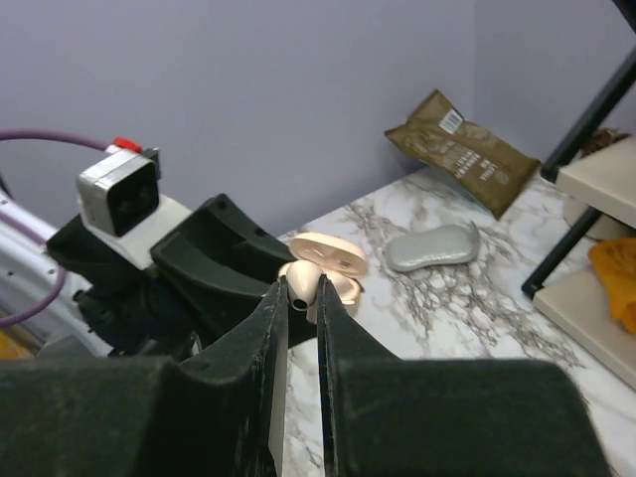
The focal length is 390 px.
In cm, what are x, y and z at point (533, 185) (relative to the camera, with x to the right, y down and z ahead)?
(41.6, -10.8, 75.9)

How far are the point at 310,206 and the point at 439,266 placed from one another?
1.060 feet

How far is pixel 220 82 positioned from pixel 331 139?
0.805 feet

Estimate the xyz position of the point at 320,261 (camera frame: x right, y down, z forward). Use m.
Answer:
(0.000, 0.013, 0.248)

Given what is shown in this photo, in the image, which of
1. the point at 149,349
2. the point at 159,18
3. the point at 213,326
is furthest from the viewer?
the point at 159,18

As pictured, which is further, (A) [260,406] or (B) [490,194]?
(B) [490,194]

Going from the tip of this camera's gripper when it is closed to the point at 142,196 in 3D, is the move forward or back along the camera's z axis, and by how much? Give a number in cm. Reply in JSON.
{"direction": "forward", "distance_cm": 9.4}

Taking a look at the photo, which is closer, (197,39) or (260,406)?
(260,406)

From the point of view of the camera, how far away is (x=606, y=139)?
1.859 ft

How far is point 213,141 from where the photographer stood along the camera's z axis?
69.7 centimetres

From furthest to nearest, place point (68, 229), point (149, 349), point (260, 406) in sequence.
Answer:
point (149, 349) > point (68, 229) > point (260, 406)

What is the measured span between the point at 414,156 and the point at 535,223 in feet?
0.817

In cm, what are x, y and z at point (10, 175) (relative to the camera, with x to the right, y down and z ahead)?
(-48.4, -10.2, 60.1)

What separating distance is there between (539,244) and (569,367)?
22.5 cm

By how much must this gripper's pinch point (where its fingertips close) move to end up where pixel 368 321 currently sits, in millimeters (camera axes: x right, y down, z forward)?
(80, 107, 462)

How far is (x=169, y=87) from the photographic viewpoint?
622mm

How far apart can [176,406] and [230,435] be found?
0.018 m

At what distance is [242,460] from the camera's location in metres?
0.067

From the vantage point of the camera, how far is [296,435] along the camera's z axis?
0.502 meters

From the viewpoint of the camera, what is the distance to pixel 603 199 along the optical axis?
0.378 metres

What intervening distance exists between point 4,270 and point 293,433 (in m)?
0.378

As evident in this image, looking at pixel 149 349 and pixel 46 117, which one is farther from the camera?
pixel 46 117

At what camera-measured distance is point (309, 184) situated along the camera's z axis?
2.718 feet

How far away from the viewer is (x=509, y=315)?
56.0 cm

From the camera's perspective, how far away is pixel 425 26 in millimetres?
747

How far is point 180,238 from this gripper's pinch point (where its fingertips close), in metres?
0.129

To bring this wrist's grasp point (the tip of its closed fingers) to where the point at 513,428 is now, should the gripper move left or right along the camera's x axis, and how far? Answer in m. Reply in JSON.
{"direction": "right", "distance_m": 0.021}
